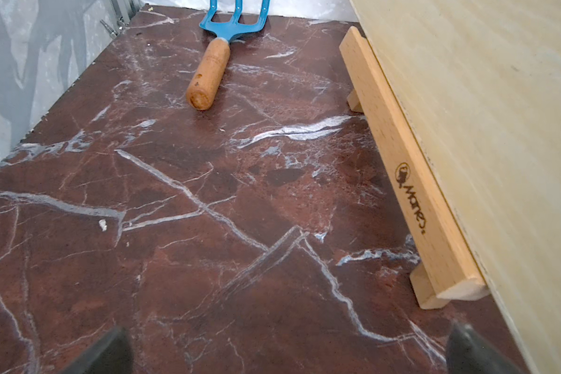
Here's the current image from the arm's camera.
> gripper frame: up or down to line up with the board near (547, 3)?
up
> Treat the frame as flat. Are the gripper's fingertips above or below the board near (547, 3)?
below
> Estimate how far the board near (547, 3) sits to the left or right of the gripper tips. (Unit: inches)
4.2 inches right
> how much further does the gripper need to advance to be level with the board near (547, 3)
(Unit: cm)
8.0 centimetres
